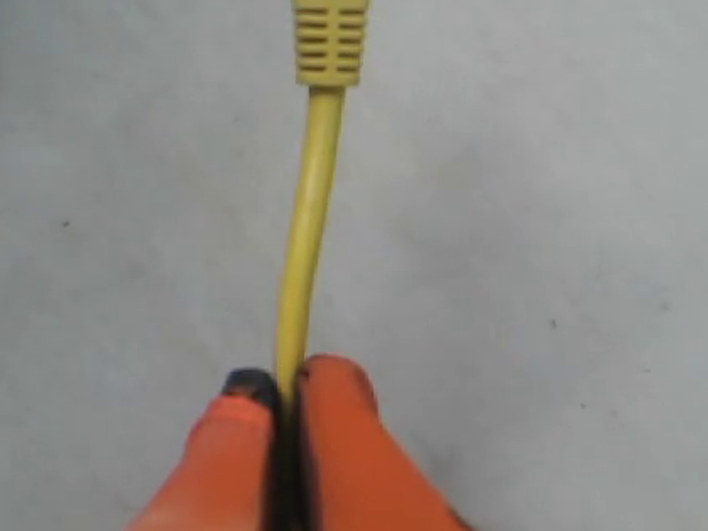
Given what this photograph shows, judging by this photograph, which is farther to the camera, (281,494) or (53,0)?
(53,0)

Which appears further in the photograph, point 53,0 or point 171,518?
point 53,0

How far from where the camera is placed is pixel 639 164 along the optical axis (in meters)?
0.19

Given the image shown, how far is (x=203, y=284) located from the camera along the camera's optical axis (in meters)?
0.18

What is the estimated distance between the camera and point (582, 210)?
0.619 feet

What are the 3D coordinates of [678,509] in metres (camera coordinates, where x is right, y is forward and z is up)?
(0.069, 0.191, -0.052)

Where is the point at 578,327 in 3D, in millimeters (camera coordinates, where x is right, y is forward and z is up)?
(49, 189, -13)

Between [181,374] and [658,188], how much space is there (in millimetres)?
112

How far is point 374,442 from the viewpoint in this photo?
9.8cm

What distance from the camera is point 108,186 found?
0.18 meters

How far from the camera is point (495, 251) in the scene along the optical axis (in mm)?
187

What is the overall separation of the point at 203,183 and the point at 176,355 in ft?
0.13

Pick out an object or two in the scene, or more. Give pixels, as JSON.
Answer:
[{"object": "thin yellow ethernet cable", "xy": [310, 210]}]

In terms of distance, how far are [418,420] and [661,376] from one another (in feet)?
0.17

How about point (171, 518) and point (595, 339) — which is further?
point (595, 339)

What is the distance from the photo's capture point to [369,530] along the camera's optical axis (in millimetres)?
80

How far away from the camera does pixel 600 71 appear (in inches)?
7.44

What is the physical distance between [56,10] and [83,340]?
74 mm
